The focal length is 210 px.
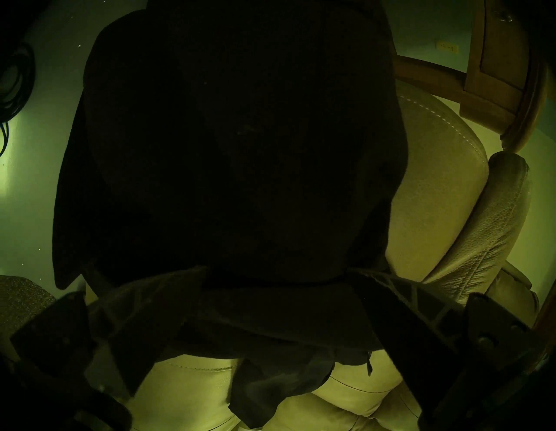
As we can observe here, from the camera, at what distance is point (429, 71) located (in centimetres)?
30.8

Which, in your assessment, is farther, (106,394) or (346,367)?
(346,367)

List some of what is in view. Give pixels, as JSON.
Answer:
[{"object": "jacket", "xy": [235, 149]}]

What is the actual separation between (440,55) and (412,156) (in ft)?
4.09

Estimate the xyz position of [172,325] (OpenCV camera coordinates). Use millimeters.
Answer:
(-47, 50, 88)

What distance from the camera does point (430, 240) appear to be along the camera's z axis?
0.493 ft

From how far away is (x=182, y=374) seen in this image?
0.638ft

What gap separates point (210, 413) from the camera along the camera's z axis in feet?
0.76

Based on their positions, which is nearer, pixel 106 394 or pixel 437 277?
pixel 106 394

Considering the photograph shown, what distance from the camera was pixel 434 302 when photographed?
0.07m

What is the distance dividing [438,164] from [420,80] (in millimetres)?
314

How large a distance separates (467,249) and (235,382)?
281mm

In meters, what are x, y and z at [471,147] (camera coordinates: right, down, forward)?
(0.135, -0.047, 0.123)

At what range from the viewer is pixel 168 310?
0.09m

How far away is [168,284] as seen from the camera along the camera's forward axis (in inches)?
3.46

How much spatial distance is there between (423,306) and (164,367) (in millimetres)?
237

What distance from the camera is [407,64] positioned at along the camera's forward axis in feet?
1.08

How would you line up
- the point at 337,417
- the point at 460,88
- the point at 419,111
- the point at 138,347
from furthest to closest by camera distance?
1. the point at 337,417
2. the point at 460,88
3. the point at 419,111
4. the point at 138,347
